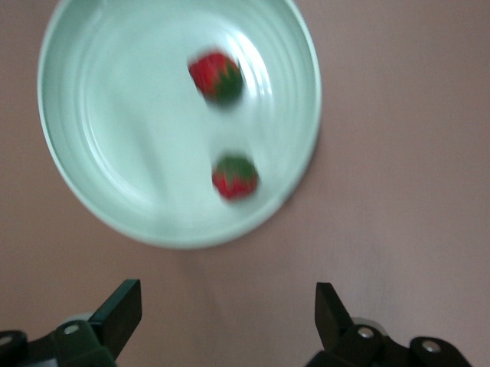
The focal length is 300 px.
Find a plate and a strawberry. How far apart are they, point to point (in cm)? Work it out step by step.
Plate: pixel (136, 141), depth ≈ 22.6 cm
Strawberry: pixel (235, 177), depth ≈ 19.9 cm
Offset in the image plane ≈ 8.2 cm
Depth offset = 22.6 - 19.9 = 2.7 cm
Distance = √(offset in the image plane² + depth offset²) = √(8.2² + 2.7²) = 8.6 cm
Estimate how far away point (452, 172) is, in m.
0.202
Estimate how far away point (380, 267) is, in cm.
21.9
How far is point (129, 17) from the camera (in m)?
0.209
